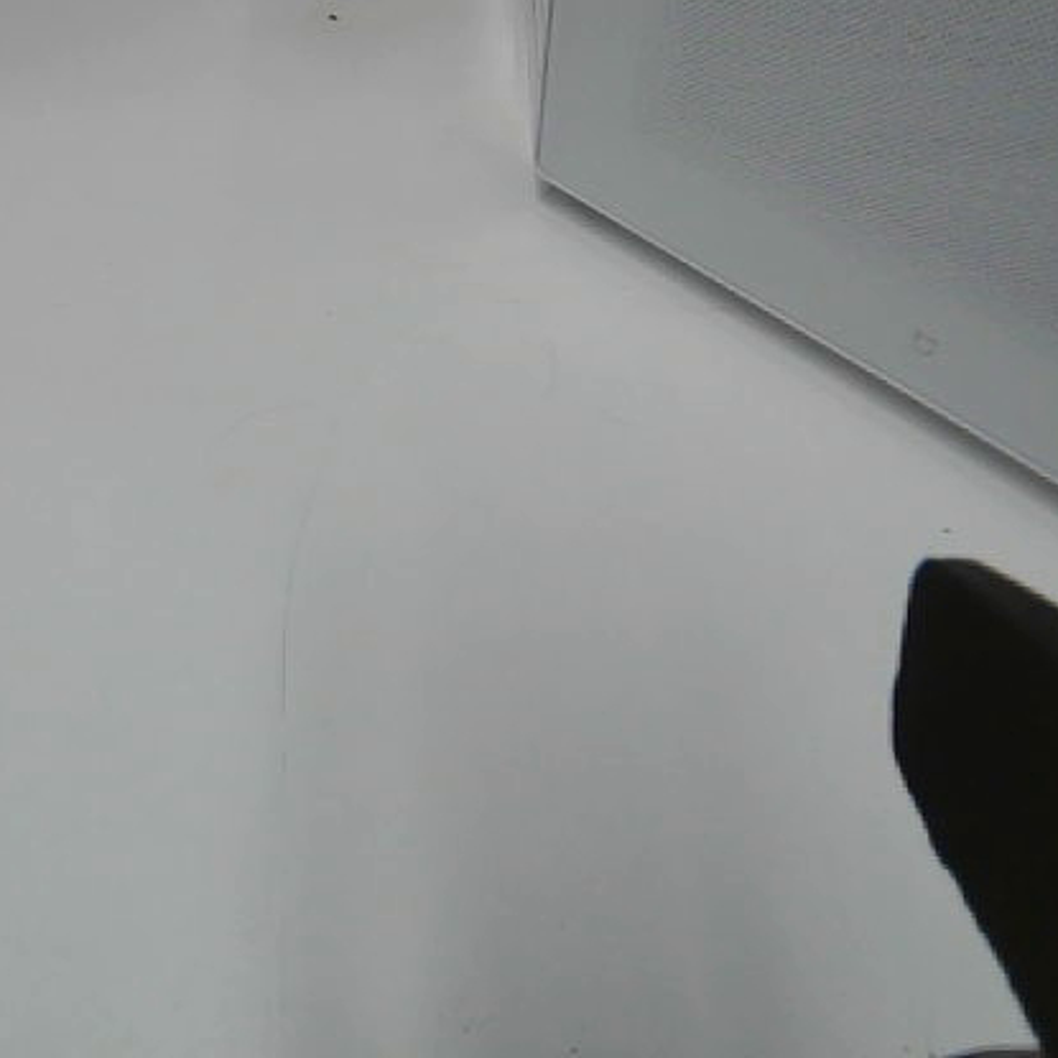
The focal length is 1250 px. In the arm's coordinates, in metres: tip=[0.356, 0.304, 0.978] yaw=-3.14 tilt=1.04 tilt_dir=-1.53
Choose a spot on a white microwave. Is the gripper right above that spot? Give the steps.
White microwave: at (903, 82)
Where the gripper would land: below the picture
Gap right in the picture ≈ 0.136 m
Gap up in the picture ≈ 0.244 m
Picture right, in the arm's axes = (cos(yaw), sin(yaw)) = (cos(-3.14), sin(-3.14)) = (-1.000, -0.002)
Picture up, in the arm's axes = (-sin(yaw), cos(yaw)) = (0.002, -1.000)
Move = gap right × picture right + gap up × picture up = 0.136 × (-1.000, -0.002) + 0.244 × (0.002, -1.000) = (-0.136, -0.244) m
New position = tip + move = (0.356, 0.304) + (-0.136, -0.244) = (0.220, 0.060) m
Length of the move = √((-0.136)² + (-0.244)²) = 0.279 m
Lined up (within 0.02 m)? 0.279 ≥ 0.02, so no
